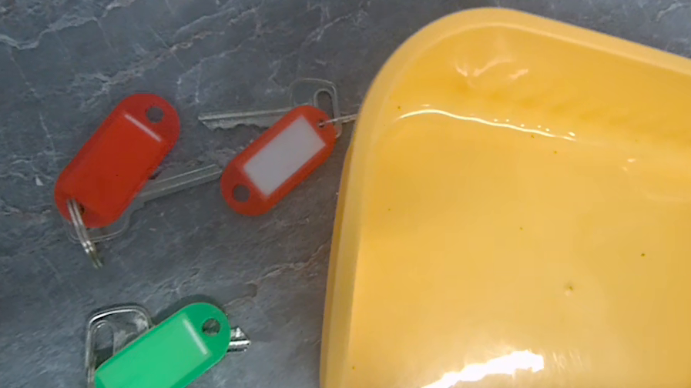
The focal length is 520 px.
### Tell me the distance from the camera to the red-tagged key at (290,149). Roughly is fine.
Maybe 8 inches.

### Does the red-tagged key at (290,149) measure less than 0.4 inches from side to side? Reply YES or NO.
NO

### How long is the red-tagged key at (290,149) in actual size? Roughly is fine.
around 2 inches

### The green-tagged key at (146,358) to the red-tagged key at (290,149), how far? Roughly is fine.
roughly 3 inches

